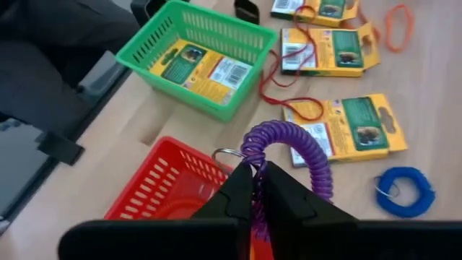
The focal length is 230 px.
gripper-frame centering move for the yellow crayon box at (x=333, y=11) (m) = right: 0.13, up: 0.10
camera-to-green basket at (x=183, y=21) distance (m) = 0.30
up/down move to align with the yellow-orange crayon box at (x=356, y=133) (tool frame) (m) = down: 0.03
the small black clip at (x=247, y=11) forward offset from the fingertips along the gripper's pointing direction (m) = 0.28
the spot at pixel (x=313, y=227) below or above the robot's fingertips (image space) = below
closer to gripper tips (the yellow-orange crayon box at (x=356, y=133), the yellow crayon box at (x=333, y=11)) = yellow-orange crayon box
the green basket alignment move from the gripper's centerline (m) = left: 0.07, up: 0.08
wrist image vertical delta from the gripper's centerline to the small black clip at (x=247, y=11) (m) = up: 0.10
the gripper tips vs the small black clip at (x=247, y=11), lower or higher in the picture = lower
